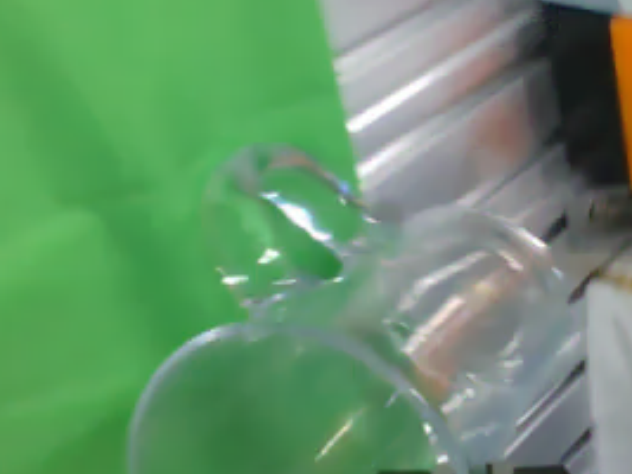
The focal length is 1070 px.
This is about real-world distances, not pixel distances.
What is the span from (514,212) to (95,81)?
191 millimetres

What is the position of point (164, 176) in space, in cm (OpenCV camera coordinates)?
(-4.2, -1.7, 30.9)

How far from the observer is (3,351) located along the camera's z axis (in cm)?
29.7

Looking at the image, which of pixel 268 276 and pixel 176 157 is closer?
pixel 176 157

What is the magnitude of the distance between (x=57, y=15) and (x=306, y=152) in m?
0.090

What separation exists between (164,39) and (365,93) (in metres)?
0.079

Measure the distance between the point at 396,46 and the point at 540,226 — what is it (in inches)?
4.67

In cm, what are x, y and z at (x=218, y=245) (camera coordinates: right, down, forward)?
(-2.8, 0.2, 32.8)

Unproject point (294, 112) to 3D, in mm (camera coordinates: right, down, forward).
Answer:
(-6, -38, 330)

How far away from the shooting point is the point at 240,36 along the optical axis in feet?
1.016

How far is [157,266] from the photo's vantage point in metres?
0.317

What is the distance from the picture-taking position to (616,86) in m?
0.421

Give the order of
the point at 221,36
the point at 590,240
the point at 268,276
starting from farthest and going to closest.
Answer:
the point at 590,240
the point at 268,276
the point at 221,36

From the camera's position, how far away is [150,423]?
0.325 meters

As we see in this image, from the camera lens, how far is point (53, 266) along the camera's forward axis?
298 millimetres

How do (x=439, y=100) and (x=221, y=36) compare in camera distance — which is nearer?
(x=221, y=36)

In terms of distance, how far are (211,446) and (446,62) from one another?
0.496 ft

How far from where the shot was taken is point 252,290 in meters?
0.333

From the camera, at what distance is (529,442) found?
470 mm

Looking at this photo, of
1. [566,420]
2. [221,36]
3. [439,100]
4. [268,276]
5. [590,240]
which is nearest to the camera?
[221,36]

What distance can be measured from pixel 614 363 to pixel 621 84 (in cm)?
15.1

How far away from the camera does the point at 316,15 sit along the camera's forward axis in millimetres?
324

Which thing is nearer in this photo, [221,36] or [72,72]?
[72,72]
